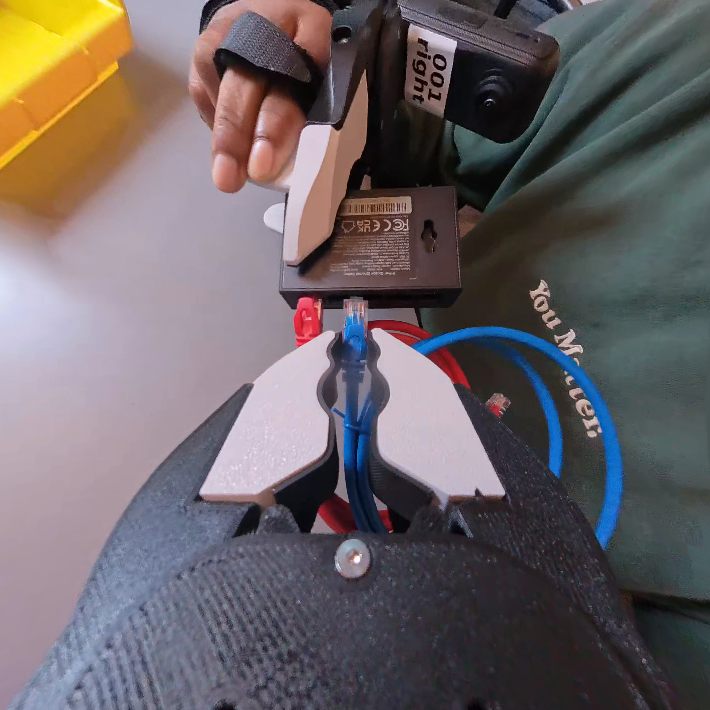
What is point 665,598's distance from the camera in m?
0.189

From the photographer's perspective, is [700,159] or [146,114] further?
[146,114]

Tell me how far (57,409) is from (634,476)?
39.5cm

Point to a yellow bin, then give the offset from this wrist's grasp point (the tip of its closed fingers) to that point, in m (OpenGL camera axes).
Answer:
(50, 77), offset (-0.229, 0.200, -0.079)

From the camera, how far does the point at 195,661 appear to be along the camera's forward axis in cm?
3.9

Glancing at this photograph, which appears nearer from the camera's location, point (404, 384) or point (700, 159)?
point (404, 384)

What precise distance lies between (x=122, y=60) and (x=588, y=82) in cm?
43.4

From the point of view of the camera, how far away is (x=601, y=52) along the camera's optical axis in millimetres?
220

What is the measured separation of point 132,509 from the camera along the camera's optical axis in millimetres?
60

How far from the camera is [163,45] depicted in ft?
1.089

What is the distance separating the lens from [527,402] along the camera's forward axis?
0.843 feet

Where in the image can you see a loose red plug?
(497,403)

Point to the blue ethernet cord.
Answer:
[353, 357]

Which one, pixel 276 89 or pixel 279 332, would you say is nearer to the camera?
pixel 276 89

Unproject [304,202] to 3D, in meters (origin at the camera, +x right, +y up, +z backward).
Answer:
(-0.021, 0.063, -0.122)

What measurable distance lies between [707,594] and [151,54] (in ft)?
2.120

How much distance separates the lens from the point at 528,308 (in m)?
0.258

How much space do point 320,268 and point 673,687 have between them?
0.321m

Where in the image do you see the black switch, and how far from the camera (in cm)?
(369, 246), 13.6 cm

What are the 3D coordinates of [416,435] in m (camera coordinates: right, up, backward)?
(0.016, -0.021, -0.077)

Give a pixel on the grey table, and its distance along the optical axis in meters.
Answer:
(115, 307), 0.236 meters

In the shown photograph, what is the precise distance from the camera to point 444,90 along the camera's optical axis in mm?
176
